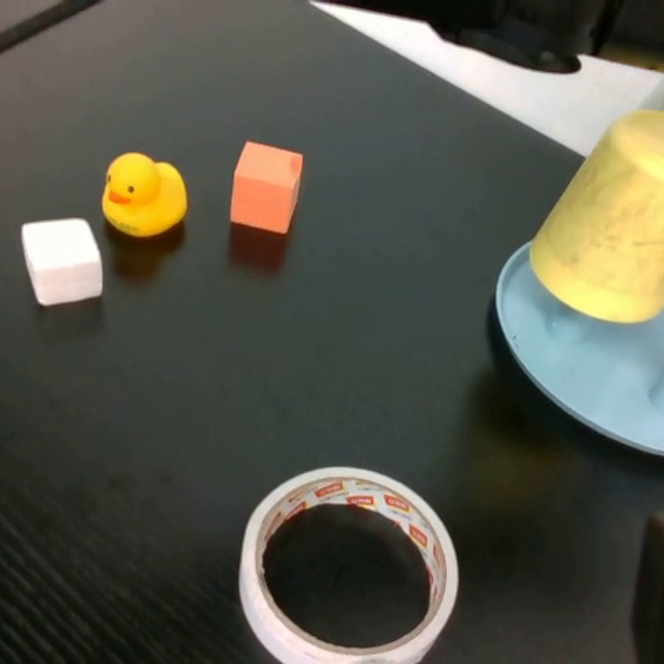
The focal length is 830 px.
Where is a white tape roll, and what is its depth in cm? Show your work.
Position in the image: (365, 490)
Opposite edges: (241, 565), (457, 565)
Size in the image = 457 - 241 = 216 px
Actual size: about 8.7 cm
Distance from the camera = focal length * actual size / size in the image = 830 * 8.7 / 216 = 33.4 cm
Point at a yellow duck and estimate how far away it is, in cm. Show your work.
Position in the image: (144, 192)
Opposite edges: (103, 195), (186, 195)
Size in the image = 186 - 103 = 83 px
Actual size: about 4.5 cm
Distance from the camera = focal length * actual size / size in the image = 830 * 4.5 / 83 = 45.0 cm
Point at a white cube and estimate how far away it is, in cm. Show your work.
Position in the image: (61, 252)
Opposite edges: (56, 220), (70, 301)
Size in the image = sqrt((70 - 56)^2 + (301 - 220)^2) = 82 px
Actual size: about 4.1 cm
Distance from the camera = focal length * actual size / size in the image = 830 * 4.1 / 82 = 41.5 cm
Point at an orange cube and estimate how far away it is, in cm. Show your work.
Position in the image: (267, 172)
Opposite edges: (256, 228), (274, 148)
Size in the image = sqrt((274 - 256)^2 + (228 - 148)^2) = 82 px
Actual size: about 4.6 cm
Distance from the camera = focal length * actual size / size in the image = 830 * 4.6 / 82 = 46.6 cm
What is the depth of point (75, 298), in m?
0.42
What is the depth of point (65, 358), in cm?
39.5
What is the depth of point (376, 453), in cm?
39.5
